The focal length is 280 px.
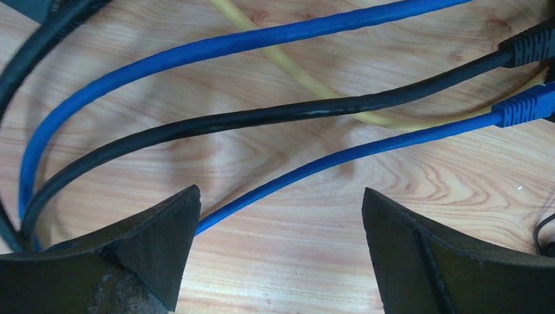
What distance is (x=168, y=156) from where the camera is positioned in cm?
14.5

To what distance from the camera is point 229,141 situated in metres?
0.144

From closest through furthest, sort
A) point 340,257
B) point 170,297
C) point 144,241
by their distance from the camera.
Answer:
1. point 144,241
2. point 170,297
3. point 340,257

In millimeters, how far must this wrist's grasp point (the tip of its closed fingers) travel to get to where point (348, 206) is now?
47

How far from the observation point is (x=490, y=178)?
0.557 ft

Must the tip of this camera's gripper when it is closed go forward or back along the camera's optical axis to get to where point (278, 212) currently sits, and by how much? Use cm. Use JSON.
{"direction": "forward", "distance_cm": 1.8}

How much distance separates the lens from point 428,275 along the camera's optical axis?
83 millimetres

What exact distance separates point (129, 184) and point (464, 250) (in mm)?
151

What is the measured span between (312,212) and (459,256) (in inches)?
4.13

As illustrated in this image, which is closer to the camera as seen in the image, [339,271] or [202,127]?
[202,127]

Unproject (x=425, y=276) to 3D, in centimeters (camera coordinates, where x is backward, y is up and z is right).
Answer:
(-8.4, -3.5, 4.3)

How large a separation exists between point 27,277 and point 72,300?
15 millimetres

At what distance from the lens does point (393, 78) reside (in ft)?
0.444

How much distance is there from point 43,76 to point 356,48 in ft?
0.456

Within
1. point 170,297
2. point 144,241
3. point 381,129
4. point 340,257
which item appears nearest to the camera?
point 144,241

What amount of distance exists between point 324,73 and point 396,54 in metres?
0.034

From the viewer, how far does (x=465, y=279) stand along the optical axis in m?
0.067

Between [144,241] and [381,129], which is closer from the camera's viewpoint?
[144,241]

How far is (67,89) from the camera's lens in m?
0.126

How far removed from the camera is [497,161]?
0.538 feet

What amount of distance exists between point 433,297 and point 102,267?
0.290 ft

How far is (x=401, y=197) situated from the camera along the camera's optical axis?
0.559 ft

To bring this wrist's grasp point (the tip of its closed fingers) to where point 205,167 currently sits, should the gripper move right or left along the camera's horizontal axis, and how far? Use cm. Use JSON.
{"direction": "left", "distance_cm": 3.9}

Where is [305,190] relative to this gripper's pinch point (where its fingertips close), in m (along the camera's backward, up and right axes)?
(-0.013, 0.000, 0.014)

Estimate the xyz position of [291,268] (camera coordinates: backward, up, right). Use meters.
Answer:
(-0.191, -0.074, 0.006)

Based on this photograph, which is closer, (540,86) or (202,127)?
(202,127)

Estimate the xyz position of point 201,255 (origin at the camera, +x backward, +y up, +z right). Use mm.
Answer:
(-179, -61, -52)
